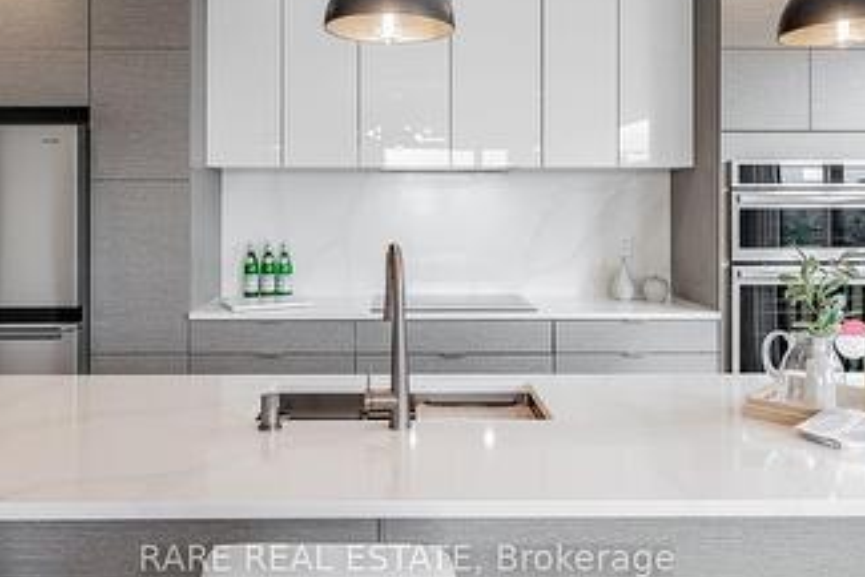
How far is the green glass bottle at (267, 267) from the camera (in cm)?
417.6
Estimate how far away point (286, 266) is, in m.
4.20
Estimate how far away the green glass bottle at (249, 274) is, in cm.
414.5
